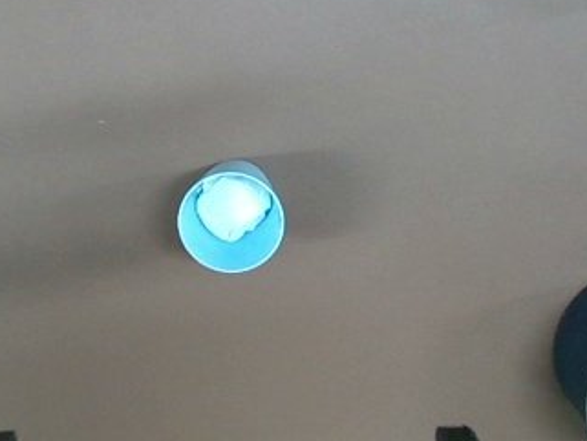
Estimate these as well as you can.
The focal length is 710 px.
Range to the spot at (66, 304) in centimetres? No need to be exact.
Roughly 62 cm.

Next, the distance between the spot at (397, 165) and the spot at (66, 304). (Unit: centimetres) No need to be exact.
Roughly 31 cm.

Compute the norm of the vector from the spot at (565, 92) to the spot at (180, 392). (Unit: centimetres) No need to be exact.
Roughly 42 cm.

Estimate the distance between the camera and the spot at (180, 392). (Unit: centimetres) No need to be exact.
Roughly 64 cm.

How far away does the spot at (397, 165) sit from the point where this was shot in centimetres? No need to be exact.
Roughly 58 cm.

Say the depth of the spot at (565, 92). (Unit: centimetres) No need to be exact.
Roughly 56 cm.

